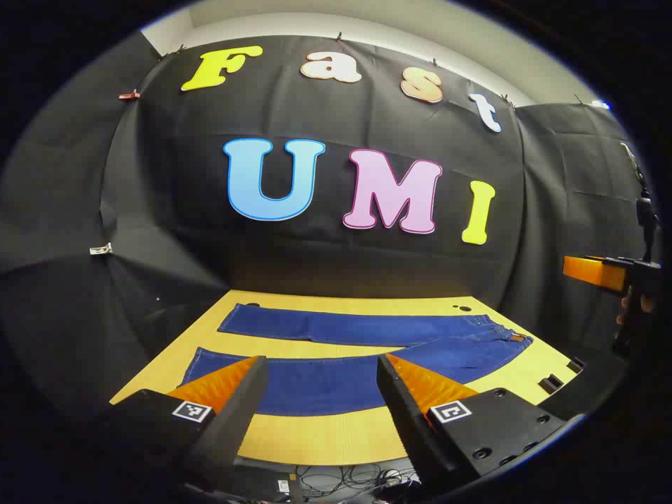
What's the distance from my viewpoint to the spot at (350, 310) (mm)?
Answer:
approximately 783 mm
What's the distance from my viewpoint to the black cloth wall at (325, 231) (mm)?
Answer:
approximately 780 mm
What's the distance from my viewpoint to the spot at (392, 130) (mm)?
Answer:
approximately 684 mm
What's the distance from my viewpoint to the spot at (318, 252) (mm)?
Answer:
approximately 802 mm
